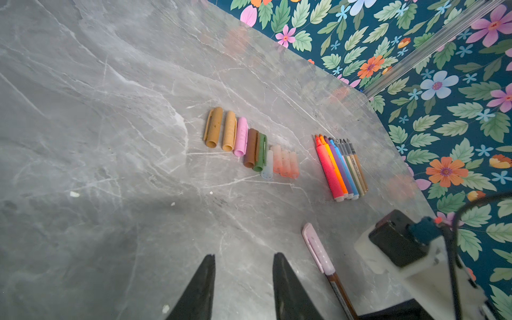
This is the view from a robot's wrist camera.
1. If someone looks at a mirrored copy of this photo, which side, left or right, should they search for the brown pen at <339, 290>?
Left.
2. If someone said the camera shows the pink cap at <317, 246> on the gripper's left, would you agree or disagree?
Disagree.
